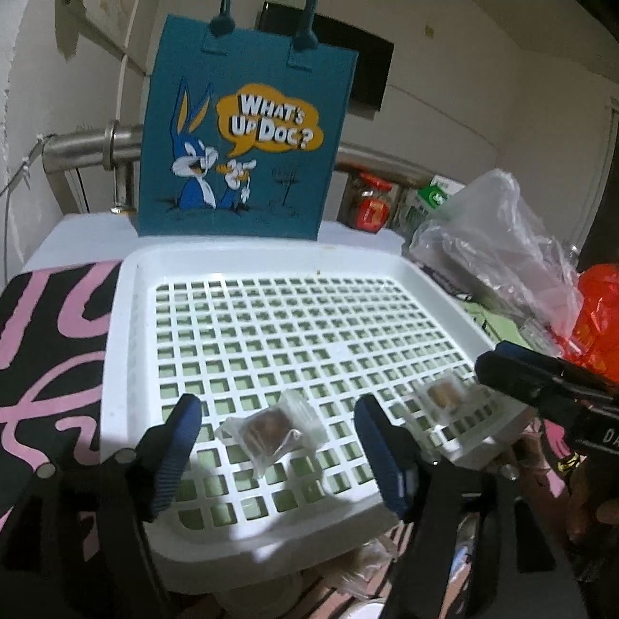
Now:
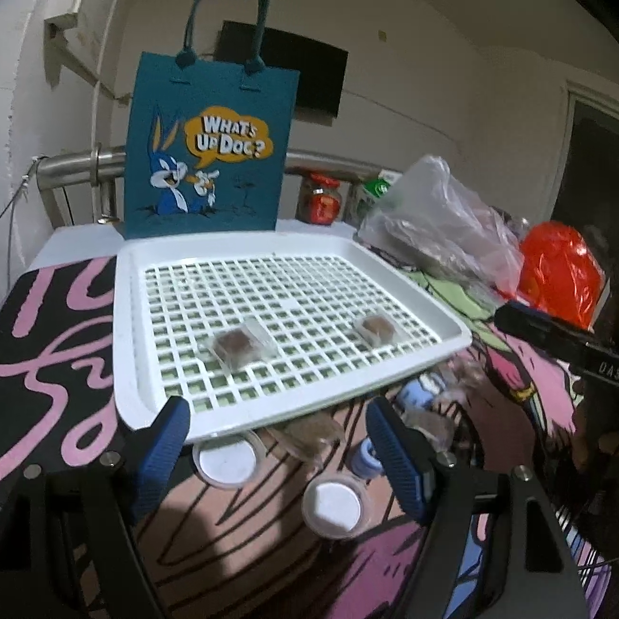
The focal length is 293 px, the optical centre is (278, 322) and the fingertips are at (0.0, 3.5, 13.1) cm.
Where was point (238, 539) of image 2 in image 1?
out of view
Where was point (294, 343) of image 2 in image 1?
[344, 416]
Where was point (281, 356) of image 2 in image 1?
[329, 440]
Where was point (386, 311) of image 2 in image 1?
[453, 371]
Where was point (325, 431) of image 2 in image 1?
[376, 554]
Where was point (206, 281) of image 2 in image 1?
[233, 310]
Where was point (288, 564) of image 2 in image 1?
out of view
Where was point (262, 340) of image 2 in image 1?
[305, 420]
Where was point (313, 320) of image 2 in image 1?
[368, 379]
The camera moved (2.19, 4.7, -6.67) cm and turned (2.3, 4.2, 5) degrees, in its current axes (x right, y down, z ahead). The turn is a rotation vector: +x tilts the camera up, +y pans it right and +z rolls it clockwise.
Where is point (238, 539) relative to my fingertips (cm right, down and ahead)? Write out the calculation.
Same point in image 1: out of view, so can't triangulate
Depth by eye ≈ 12.1 cm
Right of the camera ≈ -2.0 cm
Down from the camera ≈ 11.3 cm
Offset = (right, down, depth) − fingertips = (-2.0, 11.3, 12.1) − (0.0, 3.5, 13.1) = (-2.0, 7.8, -1.0) cm
Would closing now pinch that exact spot? no
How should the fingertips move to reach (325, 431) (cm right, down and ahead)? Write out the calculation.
Same point in image 1: (376, 554)
Lens distortion: too large to triangulate
Depth by eye ≈ 17.0 cm
Right of the camera ≈ 2.9 cm
Down from the camera ≈ 6.7 cm
Offset = (right, down, depth) − fingertips = (2.9, 6.7, 17.0) − (0.0, 3.5, 13.1) = (2.9, 3.2, 3.9) cm
Would closing now pinch that exact spot? no
